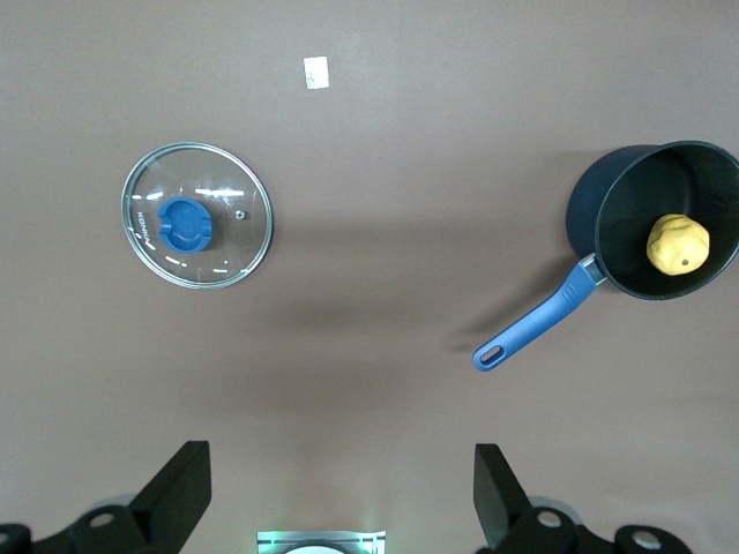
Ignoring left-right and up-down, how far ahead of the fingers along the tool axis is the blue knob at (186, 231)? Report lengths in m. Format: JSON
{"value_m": 0.321}

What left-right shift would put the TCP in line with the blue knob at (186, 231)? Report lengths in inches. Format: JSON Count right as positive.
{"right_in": -7.5}

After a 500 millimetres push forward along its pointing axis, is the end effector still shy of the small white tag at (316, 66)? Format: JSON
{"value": false}

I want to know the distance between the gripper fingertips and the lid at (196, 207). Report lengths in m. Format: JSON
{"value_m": 0.377}

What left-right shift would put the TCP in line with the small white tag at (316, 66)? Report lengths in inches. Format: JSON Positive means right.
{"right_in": -2.0}

